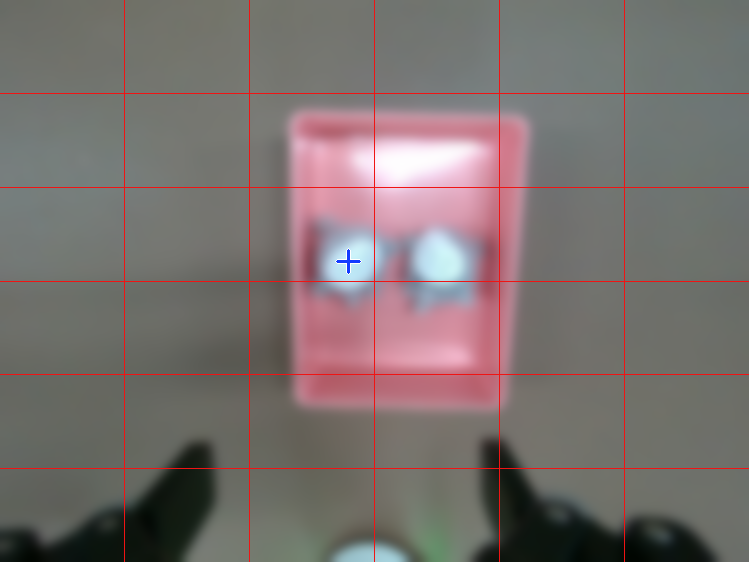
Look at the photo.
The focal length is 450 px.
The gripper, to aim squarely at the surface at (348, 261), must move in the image up.
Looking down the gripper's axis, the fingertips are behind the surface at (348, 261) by 35.7 cm.
